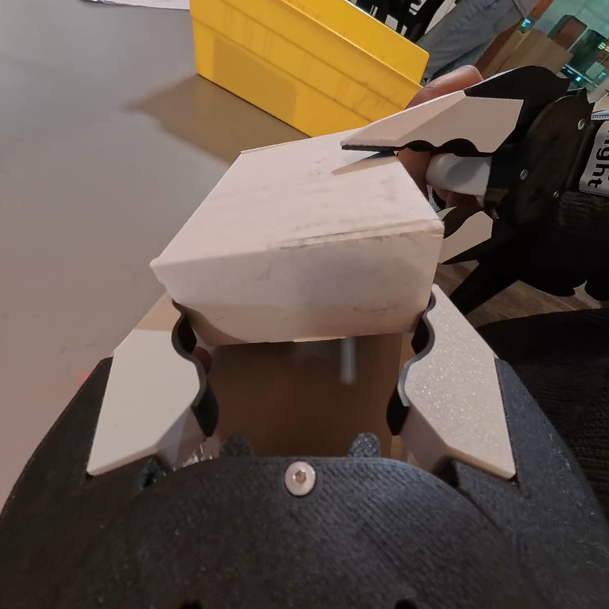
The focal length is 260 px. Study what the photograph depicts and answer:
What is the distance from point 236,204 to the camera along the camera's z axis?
115mm

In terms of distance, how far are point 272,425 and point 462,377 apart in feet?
0.372

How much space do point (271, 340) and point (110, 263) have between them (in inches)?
5.09

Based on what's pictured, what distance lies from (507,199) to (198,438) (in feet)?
0.712

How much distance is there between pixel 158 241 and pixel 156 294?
0.045 metres

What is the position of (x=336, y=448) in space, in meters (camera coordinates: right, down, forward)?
(0.020, 0.089, 0.159)

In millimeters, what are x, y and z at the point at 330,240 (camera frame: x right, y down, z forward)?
(8, -21, 83)

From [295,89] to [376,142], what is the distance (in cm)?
25.6

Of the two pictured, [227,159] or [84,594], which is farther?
[227,159]

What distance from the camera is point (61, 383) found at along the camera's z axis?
0.129 metres

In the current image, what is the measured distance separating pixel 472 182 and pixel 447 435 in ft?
0.612

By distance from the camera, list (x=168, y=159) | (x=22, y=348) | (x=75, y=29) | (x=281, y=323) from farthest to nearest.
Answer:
(x=75, y=29)
(x=168, y=159)
(x=22, y=348)
(x=281, y=323)

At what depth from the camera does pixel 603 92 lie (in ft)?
8.153

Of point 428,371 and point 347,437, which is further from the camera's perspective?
point 347,437

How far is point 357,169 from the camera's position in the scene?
121 millimetres

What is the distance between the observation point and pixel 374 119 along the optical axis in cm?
30.5

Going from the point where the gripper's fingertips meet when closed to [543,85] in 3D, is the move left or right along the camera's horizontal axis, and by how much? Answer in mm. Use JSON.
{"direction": "right", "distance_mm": 130}

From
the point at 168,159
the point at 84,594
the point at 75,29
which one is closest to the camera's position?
the point at 84,594

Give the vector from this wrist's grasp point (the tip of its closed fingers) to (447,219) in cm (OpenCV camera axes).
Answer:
(9.7, -4.3, 2.1)

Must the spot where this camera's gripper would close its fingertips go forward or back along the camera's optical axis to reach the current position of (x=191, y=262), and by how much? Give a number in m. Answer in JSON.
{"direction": "back", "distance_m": 0.063}

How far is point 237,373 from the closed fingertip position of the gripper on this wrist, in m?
0.072

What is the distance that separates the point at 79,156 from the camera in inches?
7.94

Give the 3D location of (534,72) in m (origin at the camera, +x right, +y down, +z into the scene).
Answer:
(0.120, -0.121, 0.133)

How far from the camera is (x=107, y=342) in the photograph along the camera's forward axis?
145 mm

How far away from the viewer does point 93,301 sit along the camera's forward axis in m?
0.153

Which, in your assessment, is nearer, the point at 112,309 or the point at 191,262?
the point at 191,262

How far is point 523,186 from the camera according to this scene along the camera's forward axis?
162 mm
